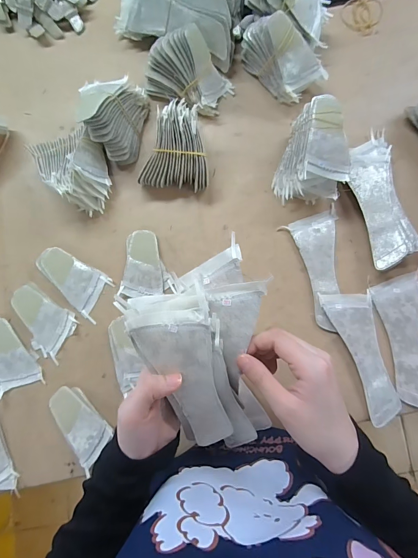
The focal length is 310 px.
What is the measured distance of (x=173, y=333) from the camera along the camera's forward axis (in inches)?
10.23

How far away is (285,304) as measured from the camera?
0.419m

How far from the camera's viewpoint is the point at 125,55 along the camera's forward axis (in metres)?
0.479

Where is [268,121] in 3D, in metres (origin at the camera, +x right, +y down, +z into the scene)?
(0.088, -0.232, 0.452)

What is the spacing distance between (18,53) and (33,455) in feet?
1.903

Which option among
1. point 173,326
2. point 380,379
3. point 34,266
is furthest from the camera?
point 34,266

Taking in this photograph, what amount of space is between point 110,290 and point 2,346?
0.510ft

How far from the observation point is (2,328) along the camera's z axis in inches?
16.55

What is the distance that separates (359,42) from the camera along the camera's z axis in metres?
0.457

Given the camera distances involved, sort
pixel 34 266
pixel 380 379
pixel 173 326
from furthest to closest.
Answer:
pixel 34 266 → pixel 380 379 → pixel 173 326

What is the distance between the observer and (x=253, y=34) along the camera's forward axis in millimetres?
405

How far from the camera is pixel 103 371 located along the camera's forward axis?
420mm

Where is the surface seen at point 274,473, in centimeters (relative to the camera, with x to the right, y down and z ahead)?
(6.7, 19.8, 32.8)

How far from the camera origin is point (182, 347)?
263 millimetres

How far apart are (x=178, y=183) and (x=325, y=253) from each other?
220 millimetres

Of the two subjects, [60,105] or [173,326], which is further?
[60,105]

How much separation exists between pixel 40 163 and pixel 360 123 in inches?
17.57

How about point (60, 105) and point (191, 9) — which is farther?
point (60, 105)

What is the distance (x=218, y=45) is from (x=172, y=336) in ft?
1.340

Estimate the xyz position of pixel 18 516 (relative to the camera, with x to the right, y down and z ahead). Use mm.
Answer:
(-631, 784, 1073)

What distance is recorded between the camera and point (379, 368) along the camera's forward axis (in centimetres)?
39.3

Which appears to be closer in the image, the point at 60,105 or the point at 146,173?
the point at 146,173

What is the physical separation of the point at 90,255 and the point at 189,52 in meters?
0.296
